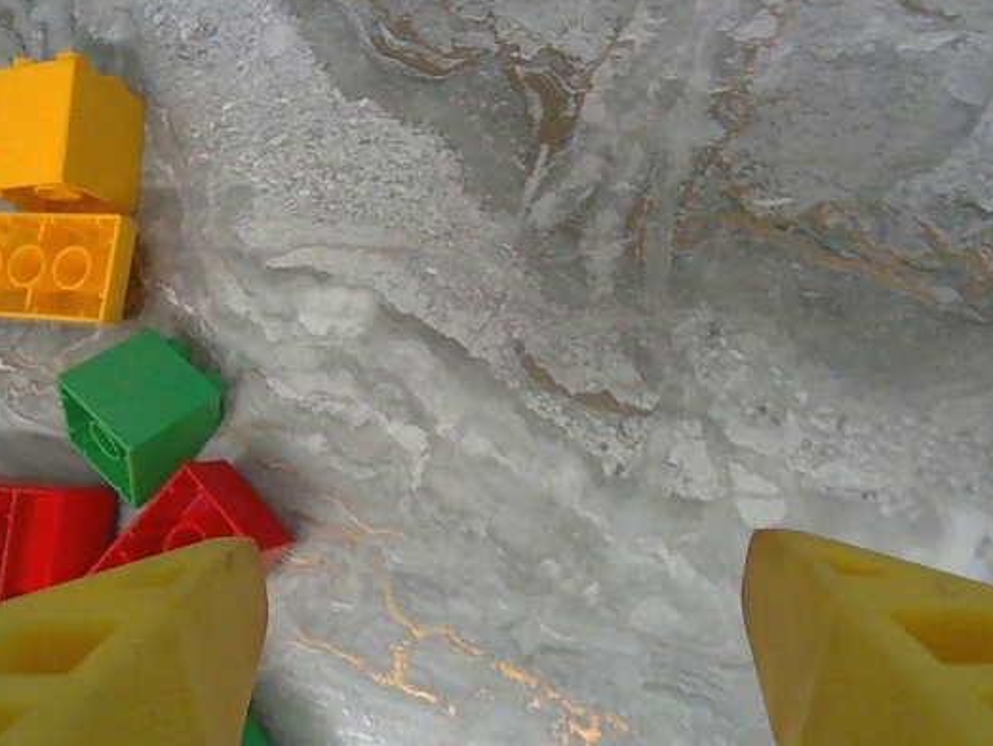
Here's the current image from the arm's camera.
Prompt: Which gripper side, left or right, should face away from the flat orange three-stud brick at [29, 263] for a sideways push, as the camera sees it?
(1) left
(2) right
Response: (2)

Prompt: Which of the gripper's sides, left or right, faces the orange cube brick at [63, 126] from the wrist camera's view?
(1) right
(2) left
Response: (2)

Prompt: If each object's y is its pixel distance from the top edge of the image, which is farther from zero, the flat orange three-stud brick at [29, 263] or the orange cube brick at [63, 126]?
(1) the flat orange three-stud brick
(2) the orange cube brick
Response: (1)

